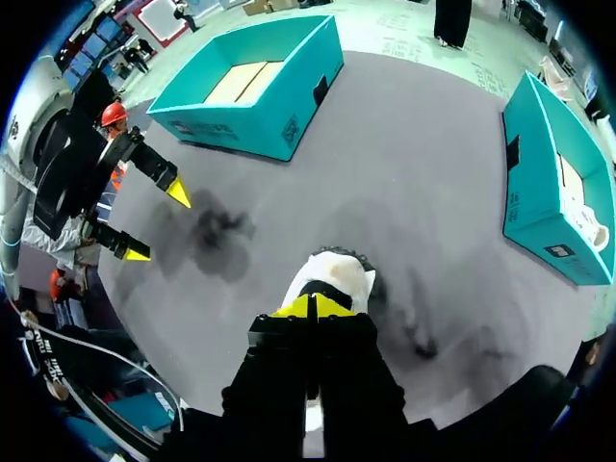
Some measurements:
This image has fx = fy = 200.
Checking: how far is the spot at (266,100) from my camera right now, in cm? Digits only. 21.7
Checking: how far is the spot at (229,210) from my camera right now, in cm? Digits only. 34.4
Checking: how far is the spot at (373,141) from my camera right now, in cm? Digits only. 31.0
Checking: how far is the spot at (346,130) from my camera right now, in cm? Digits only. 32.7
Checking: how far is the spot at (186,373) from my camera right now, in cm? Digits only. 29.1
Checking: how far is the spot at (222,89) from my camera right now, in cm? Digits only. 45.0
